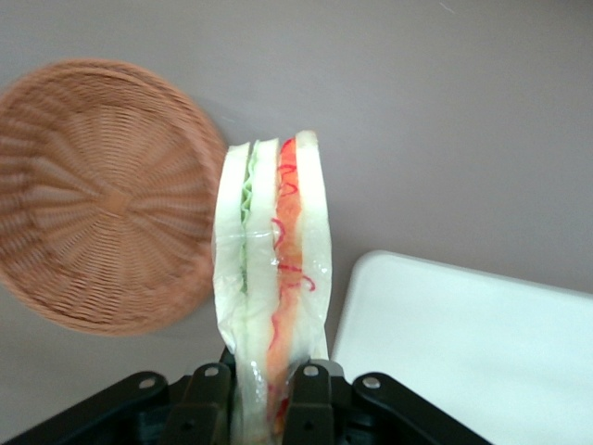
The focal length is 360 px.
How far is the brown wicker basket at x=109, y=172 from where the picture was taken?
Around 41.1 cm

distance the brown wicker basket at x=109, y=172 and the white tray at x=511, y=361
Around 54.2 cm

